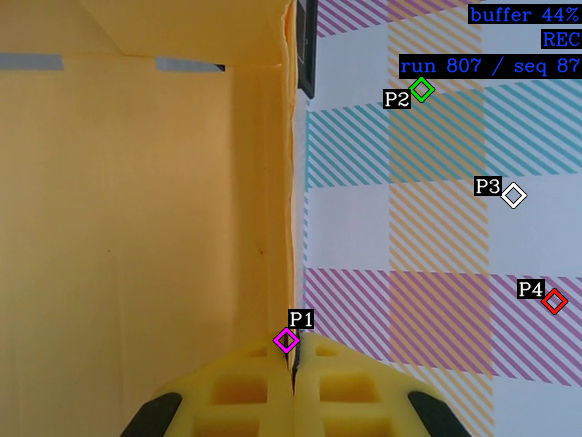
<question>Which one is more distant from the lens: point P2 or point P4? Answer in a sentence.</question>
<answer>The farther one is point P2.</answer>
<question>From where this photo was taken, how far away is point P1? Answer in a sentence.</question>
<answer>I'd estimate 3.3 inches.</answer>
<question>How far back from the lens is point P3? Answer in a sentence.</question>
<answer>I'd say 12.4 inches.</answer>
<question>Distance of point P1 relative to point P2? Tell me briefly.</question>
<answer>Around 13.5 inches, point to point.</answer>
